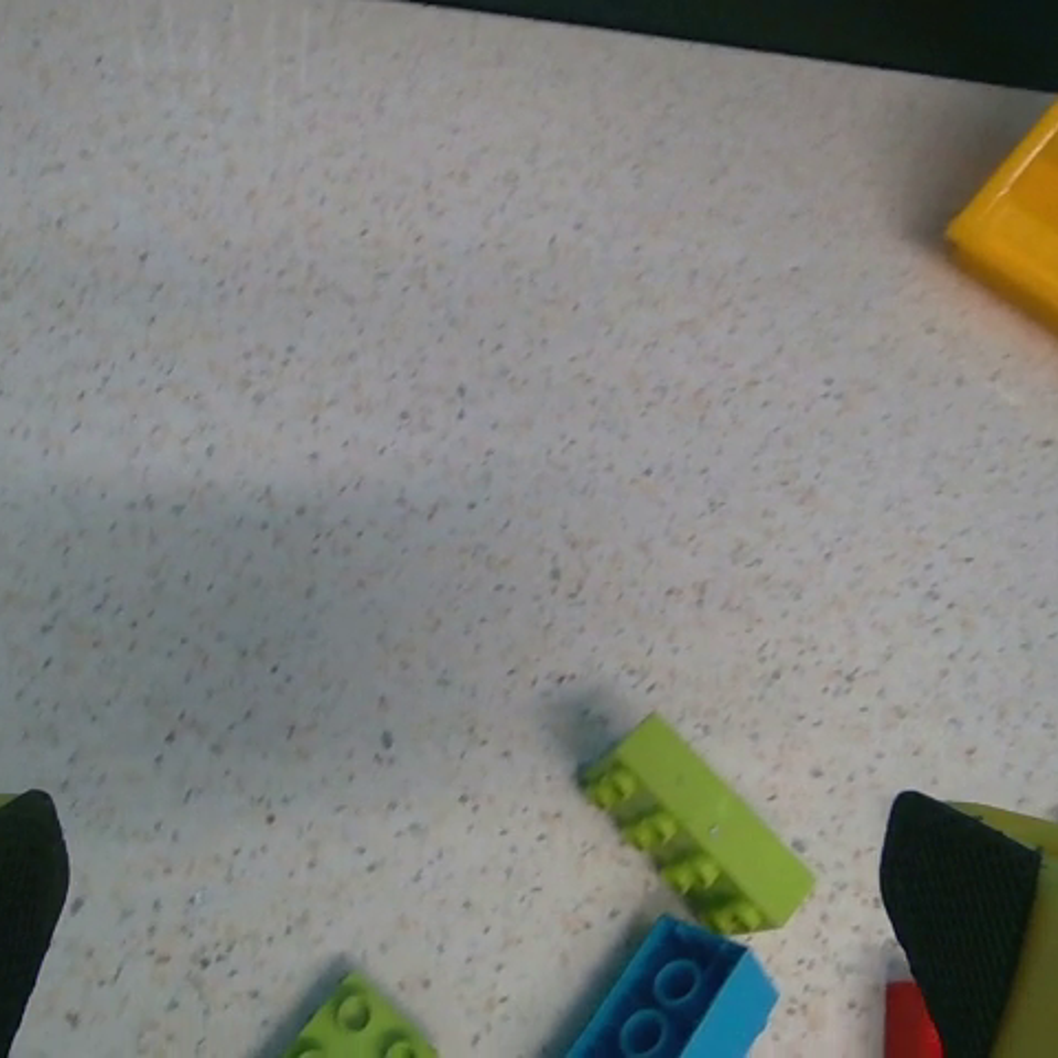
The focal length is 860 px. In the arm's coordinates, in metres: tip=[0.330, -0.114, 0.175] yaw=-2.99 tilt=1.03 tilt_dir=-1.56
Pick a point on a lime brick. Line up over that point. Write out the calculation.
Lime brick: pixel (699, 823)
Where the gripper would land: (342, 960)
Error right in the image ≈ 0.094 m
Error up in the image ≈ 0.034 m
Image right, in the arm's axes = (cos(yaw), sin(yaw)) = (cos(-2.99), sin(-2.99)) = (-0.989, -0.151)
Image up, in the arm's axes = (-sin(yaw), cos(yaw)) = (0.151, -0.989)
Move = error right * image right + error up * image up = 0.094 * (-0.989, -0.151) + 0.034 * (0.151, -0.989) = (-0.088, -0.048) m
Target = tip + move = (0.330, -0.114) + (-0.088, -0.048) = (0.242, -0.162) m
Length of the move = sqrt((-0.088)^2 + (-0.048)^2) = 0.100 m
Already lined up (within 0.02 m)? 0.100 >= 0.02, so no
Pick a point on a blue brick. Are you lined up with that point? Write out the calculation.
Blue brick: pixel (675, 1003)
Where the gripper would land: (342, 960)
Error right in the image ≈ 0.084 m
Error up in the image ≈ -0.011 m
Image right, in the arm's axes = (cos(yaw), sin(yaw)) = (cos(-2.99), sin(-2.99)) = (-0.989, -0.151)
Image up, in the arm's axes = (-sin(yaw), cos(yaw)) = (0.151, -0.989)
Move = error right * image right + error up * image up = 0.084 * (-0.989, -0.151) + (-0.011) * (0.151, -0.989) = (-0.085, -0.002) m
Target = tip + move = (0.330, -0.114) + (-0.085, -0.002) = (0.245, -0.116) m
Length of the move = sqrt((-0.085)^2 + (-0.002)^2) = 0.085 m
Lined up (within 0.02 m)? 0.085 >= 0.02, so no
